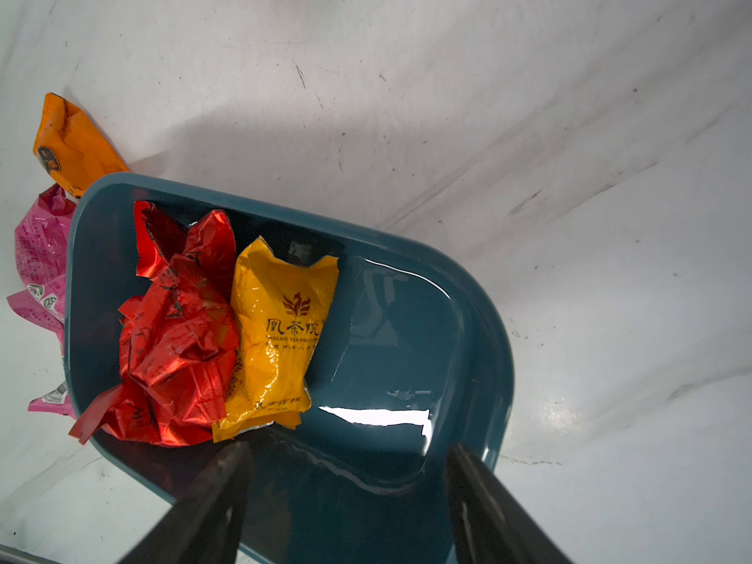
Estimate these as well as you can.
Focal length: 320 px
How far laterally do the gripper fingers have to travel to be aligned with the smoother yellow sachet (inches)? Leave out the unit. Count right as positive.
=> -1.5
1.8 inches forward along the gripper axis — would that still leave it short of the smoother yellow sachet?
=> yes
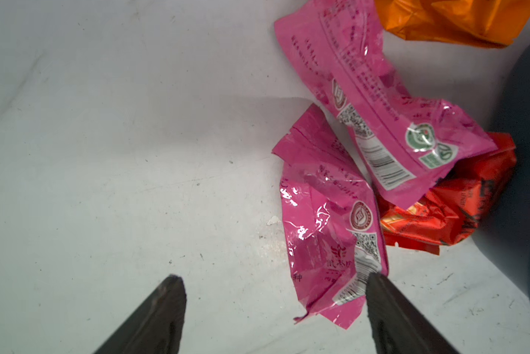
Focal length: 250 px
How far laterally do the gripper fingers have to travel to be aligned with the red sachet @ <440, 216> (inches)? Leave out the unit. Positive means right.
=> +3.7
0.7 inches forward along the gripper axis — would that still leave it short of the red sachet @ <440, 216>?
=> yes
